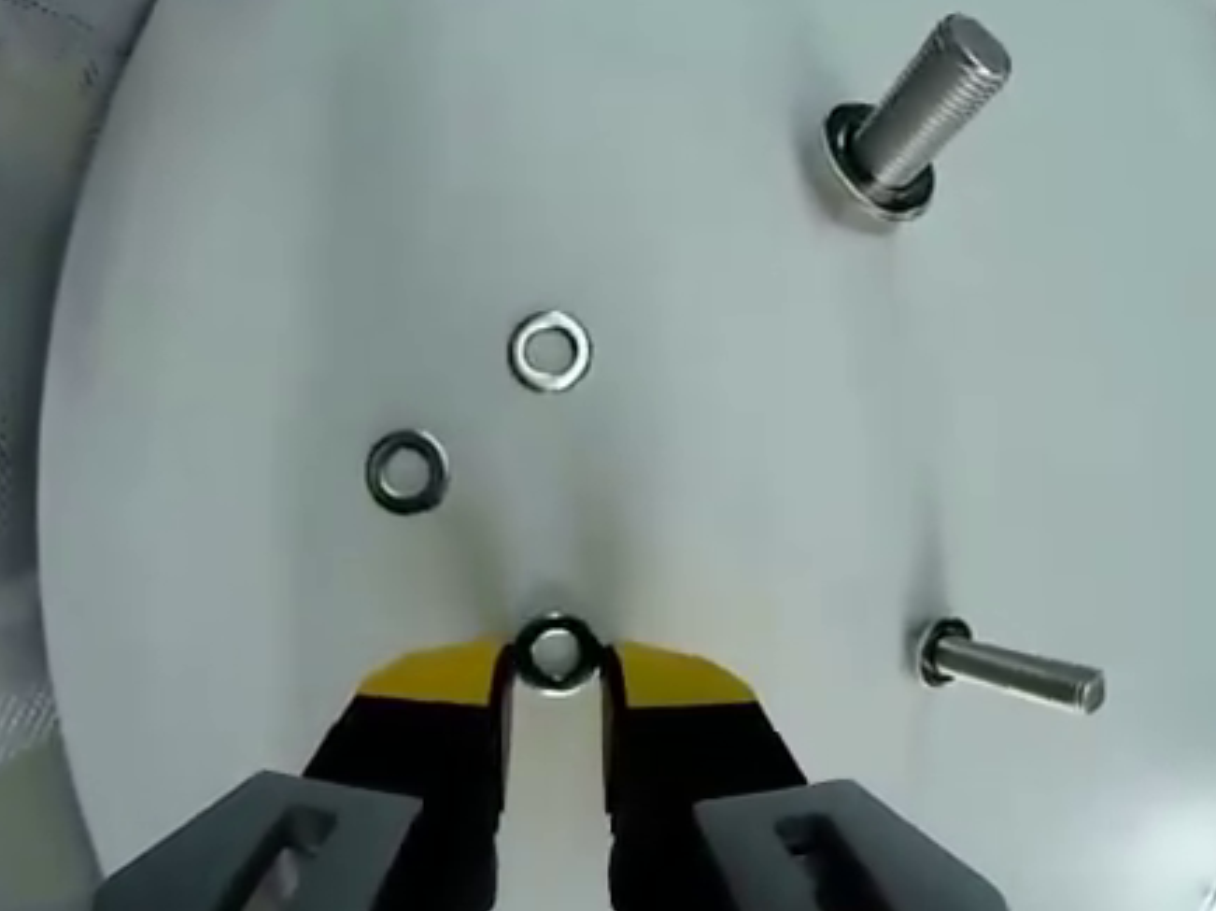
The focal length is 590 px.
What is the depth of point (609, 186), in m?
0.14
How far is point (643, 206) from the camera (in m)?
0.14
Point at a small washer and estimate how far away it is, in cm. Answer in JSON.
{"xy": [547, 323], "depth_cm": 13.3}
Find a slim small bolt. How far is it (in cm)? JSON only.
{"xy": [951, 654], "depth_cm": 10.5}
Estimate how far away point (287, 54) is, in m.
0.15
